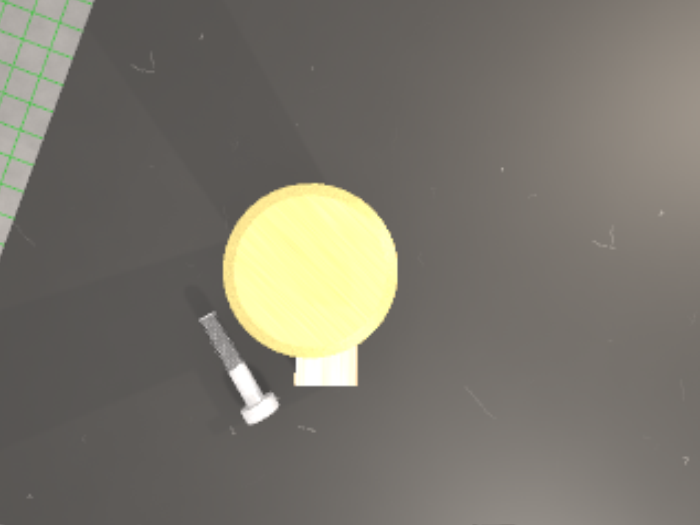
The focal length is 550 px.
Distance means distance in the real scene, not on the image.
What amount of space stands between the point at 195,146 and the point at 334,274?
165mm

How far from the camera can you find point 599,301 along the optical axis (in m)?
0.30

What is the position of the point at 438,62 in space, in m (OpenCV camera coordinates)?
(0.047, -0.107, 0.298)

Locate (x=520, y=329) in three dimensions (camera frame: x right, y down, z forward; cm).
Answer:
(9.1, 3.7, 30.2)

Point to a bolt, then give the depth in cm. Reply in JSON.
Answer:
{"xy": [239, 373], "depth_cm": 28.0}

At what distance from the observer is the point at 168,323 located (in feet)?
0.96

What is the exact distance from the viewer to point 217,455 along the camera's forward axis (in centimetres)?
29.4

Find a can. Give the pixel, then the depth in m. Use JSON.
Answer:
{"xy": [310, 270], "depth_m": 0.162}

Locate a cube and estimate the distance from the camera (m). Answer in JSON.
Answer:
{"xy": [327, 369], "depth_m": 0.267}

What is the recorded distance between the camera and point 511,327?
0.989 ft

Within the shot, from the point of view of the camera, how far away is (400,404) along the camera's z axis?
29.9cm

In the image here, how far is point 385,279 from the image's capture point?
16.3 cm

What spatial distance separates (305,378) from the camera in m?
0.27

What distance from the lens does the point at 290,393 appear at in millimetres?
296
